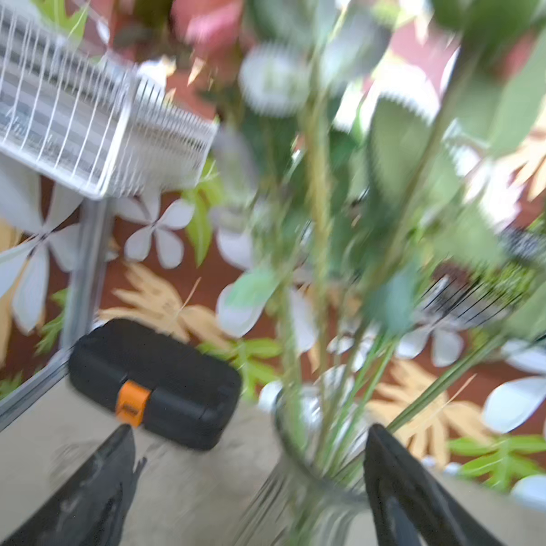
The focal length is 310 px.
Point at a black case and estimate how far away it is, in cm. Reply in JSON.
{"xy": [194, 385], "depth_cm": 43.5}
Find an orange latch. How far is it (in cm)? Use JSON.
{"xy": [133, 395], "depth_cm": 40.4}
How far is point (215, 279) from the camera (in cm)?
53.8
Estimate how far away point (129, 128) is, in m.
0.212
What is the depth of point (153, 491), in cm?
35.4
